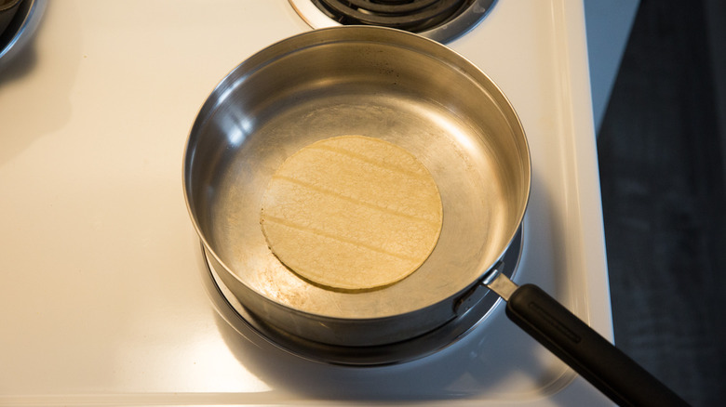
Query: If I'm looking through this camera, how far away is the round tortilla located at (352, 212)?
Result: From the viewpoint of this photo, the round tortilla located at (352, 212) is 67.7 cm away.
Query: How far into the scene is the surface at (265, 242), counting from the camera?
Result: Relative to the camera, the surface at (265, 242) sits at a depth of 67.5 cm.
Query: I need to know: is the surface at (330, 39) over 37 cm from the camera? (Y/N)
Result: Y
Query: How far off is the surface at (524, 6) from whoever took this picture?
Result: Looking through the camera, the surface at (524, 6) is about 74.7 cm away.
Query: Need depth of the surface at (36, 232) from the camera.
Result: From where the picture was taken, the surface at (36, 232) is about 65.7 cm away.
